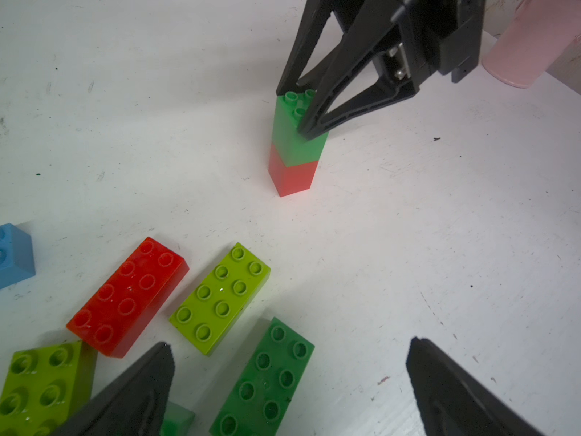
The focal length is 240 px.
Q: how far away is the red brick located at <293, 177> from the camera in this shot
Roughly is fine.
A: 8 inches
Q: how far away is the green brick located at <285, 124> from the camera in this shot
Roughly is fine.
A: 7 inches
Q: how far away is the spot at <534, 304> from the camera in this shot
Roughly is fine.
A: 8 inches
Q: how far away is the spot at <279, 100> from the camera in this shot
Roughly is fine.
A: 7 inches
Q: how far away is the spot at <114, 164> from the camera in this shot
Roughly is fine.
A: 9 inches
Q: how far away is the spot at <502, 126> from the camera in this shot
Roughly is fine.
A: 14 inches
